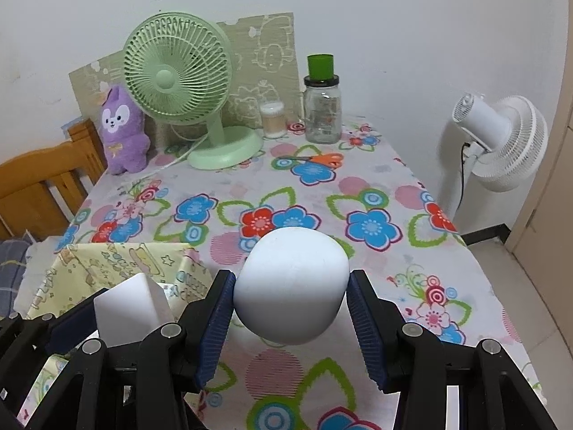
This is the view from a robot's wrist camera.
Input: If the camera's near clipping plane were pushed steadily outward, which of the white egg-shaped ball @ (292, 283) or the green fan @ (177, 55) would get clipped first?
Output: The white egg-shaped ball.
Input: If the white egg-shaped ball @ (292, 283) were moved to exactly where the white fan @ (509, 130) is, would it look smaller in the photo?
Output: Yes.
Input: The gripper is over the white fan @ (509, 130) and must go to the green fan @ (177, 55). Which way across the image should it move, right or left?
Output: Left.
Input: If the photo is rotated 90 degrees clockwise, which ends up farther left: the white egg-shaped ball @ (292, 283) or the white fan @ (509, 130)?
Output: The white egg-shaped ball.
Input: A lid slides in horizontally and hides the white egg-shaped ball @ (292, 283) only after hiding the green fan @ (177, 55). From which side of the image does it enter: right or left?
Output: Left.
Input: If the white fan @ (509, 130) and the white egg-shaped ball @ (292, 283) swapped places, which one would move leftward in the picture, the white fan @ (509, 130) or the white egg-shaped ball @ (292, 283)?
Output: The white fan.
